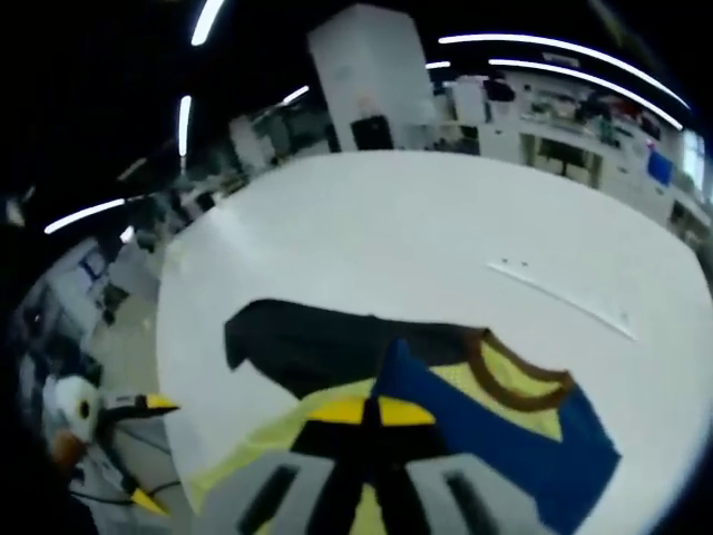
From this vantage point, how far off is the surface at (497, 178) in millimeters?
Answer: Depth: 552 millimeters.
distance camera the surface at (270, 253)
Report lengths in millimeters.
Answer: That's 521 millimeters.
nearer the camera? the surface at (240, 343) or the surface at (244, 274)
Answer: Pretty sure it's the surface at (240, 343).
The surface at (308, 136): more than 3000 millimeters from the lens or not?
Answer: yes
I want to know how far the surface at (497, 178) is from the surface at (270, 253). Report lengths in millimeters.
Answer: Close to 658 millimeters.
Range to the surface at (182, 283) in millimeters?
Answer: Close to 582 millimeters.
